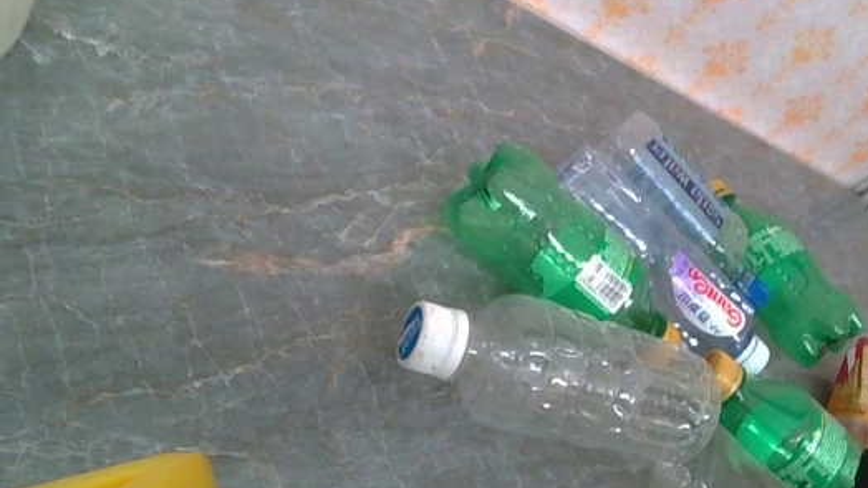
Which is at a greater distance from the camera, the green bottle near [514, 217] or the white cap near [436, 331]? I think the green bottle.
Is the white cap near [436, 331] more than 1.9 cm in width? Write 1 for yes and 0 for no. 1
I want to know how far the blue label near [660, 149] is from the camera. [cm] Roughly 44 cm.
